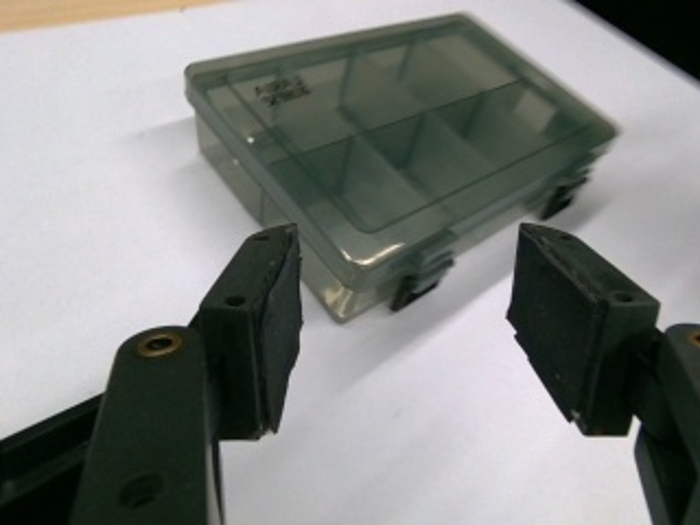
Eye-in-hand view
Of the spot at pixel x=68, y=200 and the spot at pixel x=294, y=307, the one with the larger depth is the spot at pixel x=68, y=200.
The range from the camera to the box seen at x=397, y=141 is twenty-four centimetres.
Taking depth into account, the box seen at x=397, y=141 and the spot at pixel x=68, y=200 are fifteen centimetres apart.
